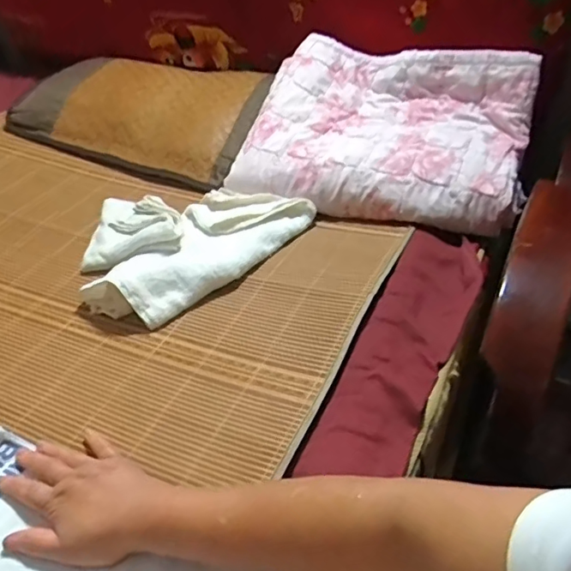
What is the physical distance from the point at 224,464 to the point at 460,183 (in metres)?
0.523

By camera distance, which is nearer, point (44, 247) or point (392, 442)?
point (392, 442)

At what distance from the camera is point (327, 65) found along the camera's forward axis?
1.009 metres

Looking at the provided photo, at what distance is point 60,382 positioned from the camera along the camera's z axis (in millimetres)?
660

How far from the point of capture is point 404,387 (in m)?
0.606

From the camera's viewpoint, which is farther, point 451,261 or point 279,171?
point 279,171

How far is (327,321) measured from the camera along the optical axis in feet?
2.247

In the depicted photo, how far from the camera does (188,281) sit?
0.738 meters

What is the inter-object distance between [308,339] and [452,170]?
0.358m

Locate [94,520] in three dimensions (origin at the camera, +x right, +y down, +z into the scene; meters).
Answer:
(-0.159, 0.196, 0.467)

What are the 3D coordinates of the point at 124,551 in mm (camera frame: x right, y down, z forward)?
(-132, 219, 460)

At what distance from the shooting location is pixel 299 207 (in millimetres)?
873

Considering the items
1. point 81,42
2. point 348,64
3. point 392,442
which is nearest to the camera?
point 392,442

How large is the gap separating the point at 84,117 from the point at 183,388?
711 mm

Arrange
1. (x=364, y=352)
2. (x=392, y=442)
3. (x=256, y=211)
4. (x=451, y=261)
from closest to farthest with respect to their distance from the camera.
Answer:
1. (x=392, y=442)
2. (x=364, y=352)
3. (x=451, y=261)
4. (x=256, y=211)

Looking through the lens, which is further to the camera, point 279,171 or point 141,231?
point 279,171

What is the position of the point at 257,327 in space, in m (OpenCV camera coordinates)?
(-0.035, 0.052, 0.703)

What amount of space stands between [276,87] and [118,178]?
335 millimetres

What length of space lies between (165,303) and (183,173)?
35.2cm

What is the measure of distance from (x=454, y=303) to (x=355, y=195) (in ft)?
0.808

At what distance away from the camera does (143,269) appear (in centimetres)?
79.8

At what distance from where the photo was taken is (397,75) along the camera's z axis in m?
0.986

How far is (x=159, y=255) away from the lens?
80.3cm
